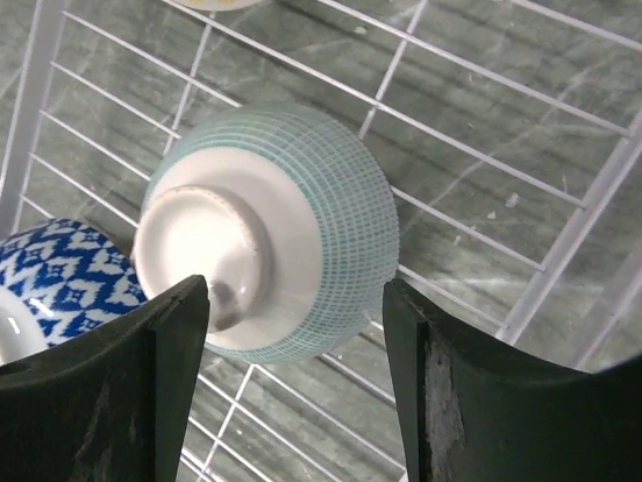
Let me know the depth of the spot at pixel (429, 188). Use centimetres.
It's about 22.2 cm away.
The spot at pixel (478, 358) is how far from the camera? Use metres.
0.083 m.
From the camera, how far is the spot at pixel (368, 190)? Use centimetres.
15.8 cm or so.
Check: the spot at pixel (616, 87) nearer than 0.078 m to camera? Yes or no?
No
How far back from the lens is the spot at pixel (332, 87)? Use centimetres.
23.0 cm.
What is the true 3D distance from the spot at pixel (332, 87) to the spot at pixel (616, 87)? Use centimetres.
That's roughly 12.5 cm.
